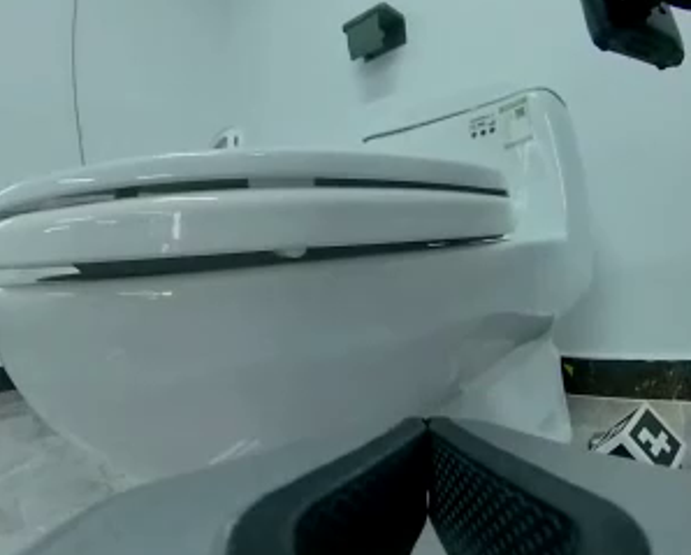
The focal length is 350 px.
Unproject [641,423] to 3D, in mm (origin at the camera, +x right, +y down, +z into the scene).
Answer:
(262, 143, 238)

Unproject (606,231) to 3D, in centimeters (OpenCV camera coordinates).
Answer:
(56.2, -9.6, 62.0)

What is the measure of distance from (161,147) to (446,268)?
5.725 ft

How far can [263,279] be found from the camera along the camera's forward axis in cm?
15.5

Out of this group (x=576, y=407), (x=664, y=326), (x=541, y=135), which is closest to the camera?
(x=541, y=135)

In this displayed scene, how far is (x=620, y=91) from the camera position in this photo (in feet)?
1.779

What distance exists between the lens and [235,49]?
1.667 meters

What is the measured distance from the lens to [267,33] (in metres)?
1.442

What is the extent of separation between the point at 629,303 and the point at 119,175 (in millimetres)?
852

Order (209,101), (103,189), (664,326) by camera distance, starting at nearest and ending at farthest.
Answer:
(103,189), (664,326), (209,101)

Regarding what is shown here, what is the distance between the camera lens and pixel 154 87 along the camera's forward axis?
149.9cm

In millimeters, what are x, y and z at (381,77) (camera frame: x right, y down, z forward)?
(95, -635, 1009)

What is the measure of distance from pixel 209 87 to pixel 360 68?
102.1 centimetres

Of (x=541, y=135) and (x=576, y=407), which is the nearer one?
(x=541, y=135)

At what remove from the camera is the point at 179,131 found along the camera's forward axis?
1.602 meters

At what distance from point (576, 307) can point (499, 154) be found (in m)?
0.460

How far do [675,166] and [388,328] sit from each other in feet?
2.448

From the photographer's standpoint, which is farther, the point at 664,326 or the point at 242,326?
the point at 664,326

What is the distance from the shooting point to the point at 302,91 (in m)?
1.293

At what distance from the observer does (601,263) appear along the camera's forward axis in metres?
0.638

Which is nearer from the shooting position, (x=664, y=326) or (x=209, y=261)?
(x=209, y=261)

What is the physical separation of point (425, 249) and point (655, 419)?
0.953 feet

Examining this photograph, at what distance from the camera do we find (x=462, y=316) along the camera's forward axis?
236 mm
